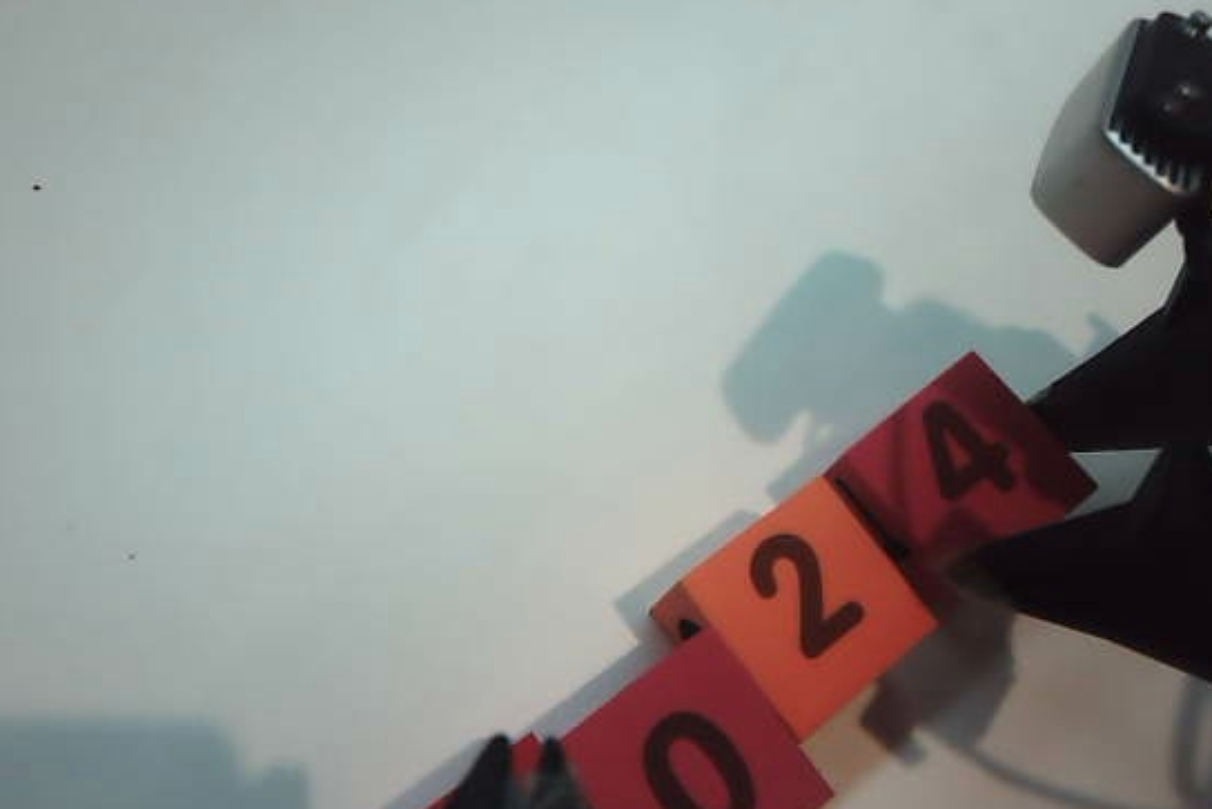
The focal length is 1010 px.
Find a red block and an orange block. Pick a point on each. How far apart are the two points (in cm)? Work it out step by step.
Red block: at (698, 781), depth: about 24.5 cm
Orange block: at (803, 593), depth: about 26.7 cm
Difference in the image plane: about 5.0 cm
Depth difference = 26.7 - 24.5 = 2.2 cm
Total distance = sqrt(difference in the image plane^2 + depth difference^2) = sqrt(5.0^2 + 2.2^2) = 5.5 cm
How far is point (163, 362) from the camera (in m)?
0.32
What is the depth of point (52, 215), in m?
0.33
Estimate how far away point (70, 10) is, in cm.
36.5
